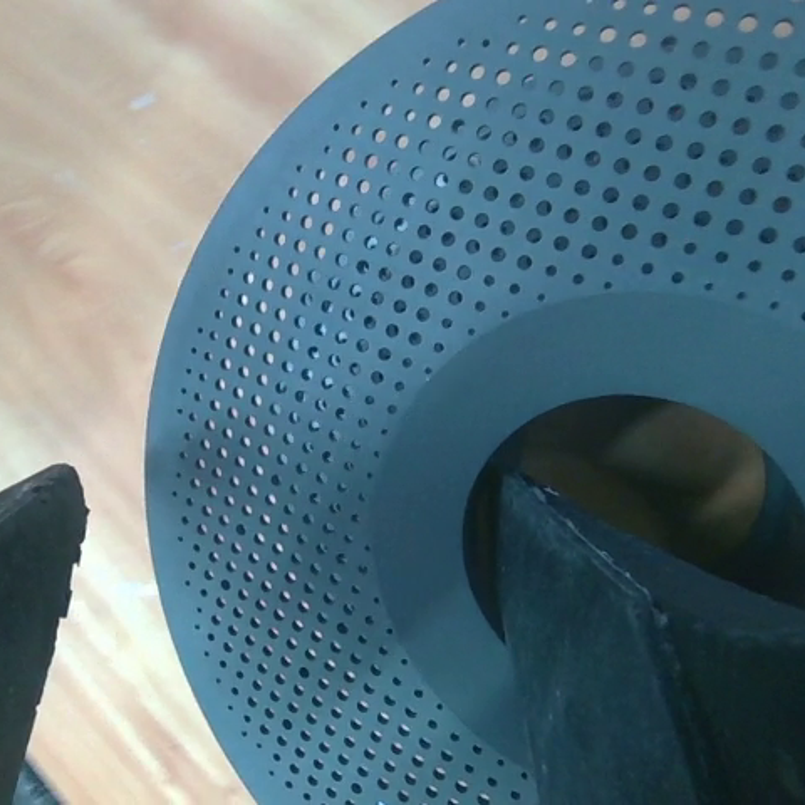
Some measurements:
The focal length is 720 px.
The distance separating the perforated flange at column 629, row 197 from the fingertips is 8 cm.
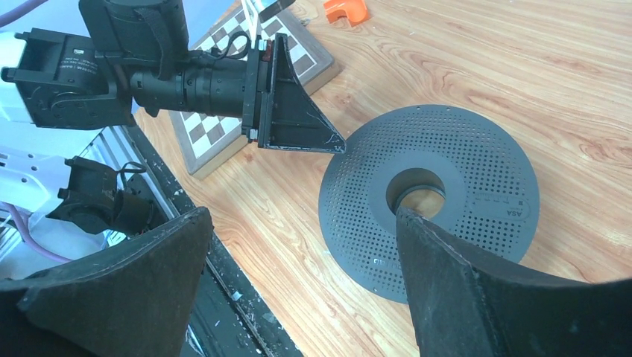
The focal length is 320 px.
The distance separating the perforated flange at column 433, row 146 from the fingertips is 21 cm.
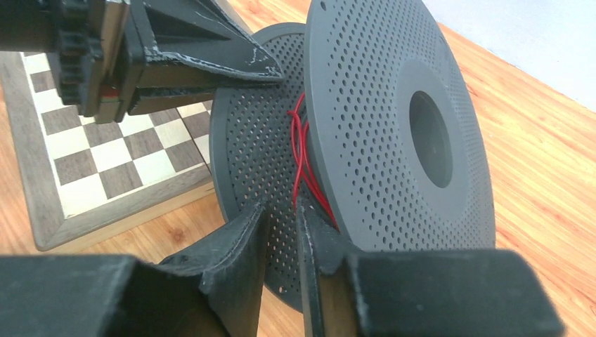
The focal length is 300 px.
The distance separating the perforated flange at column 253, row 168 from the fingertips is 2 cm.
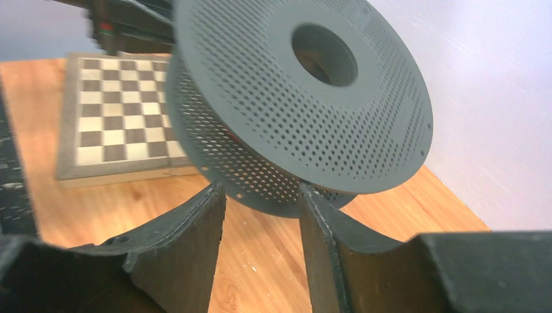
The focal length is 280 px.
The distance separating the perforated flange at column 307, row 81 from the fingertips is 7 cm.
